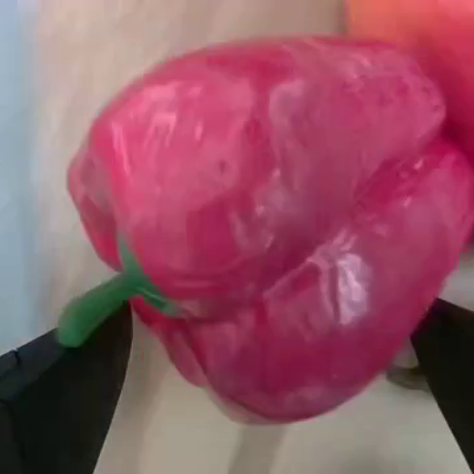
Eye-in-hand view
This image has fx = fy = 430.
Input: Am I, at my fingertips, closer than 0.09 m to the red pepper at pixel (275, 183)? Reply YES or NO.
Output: YES
